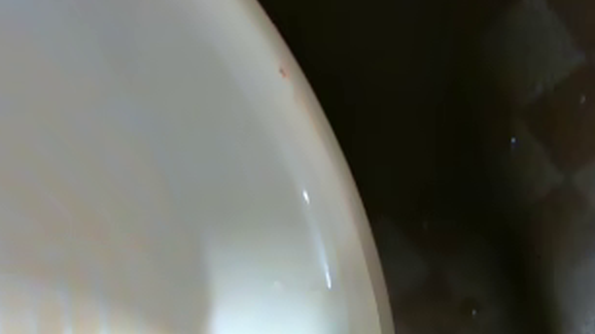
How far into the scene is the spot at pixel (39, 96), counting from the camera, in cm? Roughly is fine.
11 centimeters

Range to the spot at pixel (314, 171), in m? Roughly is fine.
0.10 meters

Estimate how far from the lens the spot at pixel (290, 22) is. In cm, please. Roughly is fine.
10 centimeters

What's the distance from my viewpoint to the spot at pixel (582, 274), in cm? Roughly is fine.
10 centimeters

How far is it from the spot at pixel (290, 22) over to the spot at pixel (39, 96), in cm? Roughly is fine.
4 centimeters

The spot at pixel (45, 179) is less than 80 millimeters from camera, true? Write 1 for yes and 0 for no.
0

